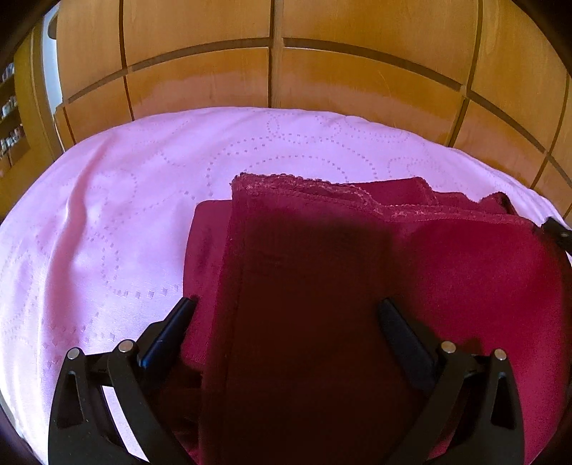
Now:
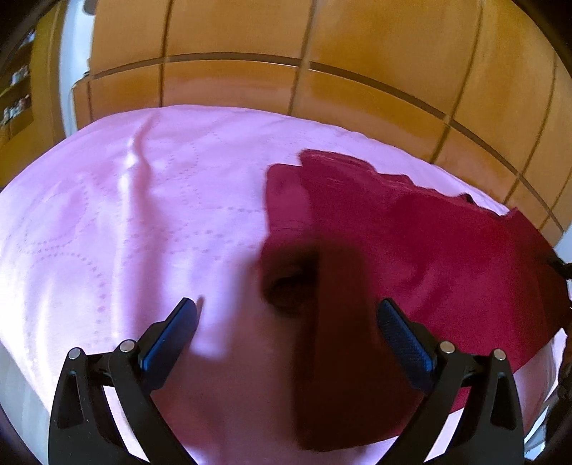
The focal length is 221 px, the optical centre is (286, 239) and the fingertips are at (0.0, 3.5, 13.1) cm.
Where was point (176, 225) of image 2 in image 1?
[89, 314]
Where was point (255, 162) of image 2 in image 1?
[191, 194]
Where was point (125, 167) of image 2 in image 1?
[62, 225]
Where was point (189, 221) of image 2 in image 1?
[100, 310]
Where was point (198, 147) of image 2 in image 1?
[139, 178]
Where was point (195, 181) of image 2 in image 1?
[118, 237]
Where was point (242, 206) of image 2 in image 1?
[154, 287]
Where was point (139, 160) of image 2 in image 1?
[73, 213]
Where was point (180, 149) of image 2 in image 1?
[119, 184]
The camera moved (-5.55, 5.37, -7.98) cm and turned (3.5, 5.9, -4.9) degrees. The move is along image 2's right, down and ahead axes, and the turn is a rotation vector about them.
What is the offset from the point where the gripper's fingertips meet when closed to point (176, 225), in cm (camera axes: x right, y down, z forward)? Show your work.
Match in image 1: (89, 314)
Lens distortion: too large to triangulate
Estimated depth ≈ 15.7 cm
Right of the camera ≈ -8.6 cm
Down from the camera ≈ -1.1 cm
From the fingertips = (right, down, depth) - fingertips = (-8.6, -1.1, 15.7) - (0.0, 3.5, 13.1) = (-8.6, -4.6, 2.6) cm
Would closing now pinch that exact spot? no
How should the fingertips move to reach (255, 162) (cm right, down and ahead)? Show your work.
Match in image 1: (191, 194)
Lens distortion: small
Corrected for the turn = (191, 194) rotated by (-3.5, -5.9, 4.9) degrees = (168, 197)
Disparity in x = 168 - 255 = -87 px
Pixels from centre = 168 - 286 = -118 px
Depth = (focal length × move right - pixels from centre × move ahead) / disparity = (221 × (-5.55) - (-118) × (-7.98)) / (-87) = (-1226.55 - 941.64) / (-87) = -2168.19 / (-87) = 24.9 cm
Right of the camera ≈ -3.7 cm
Down from the camera ≈ -9.2 cm
From the fingertips = (right, down, depth) - fingertips = (-3.7, -9.2, 24.9) - (0.0, 3.5, 13.1) = (-3.7, -12.7, 11.8) cm
Would closing now pinch that exact spot? no
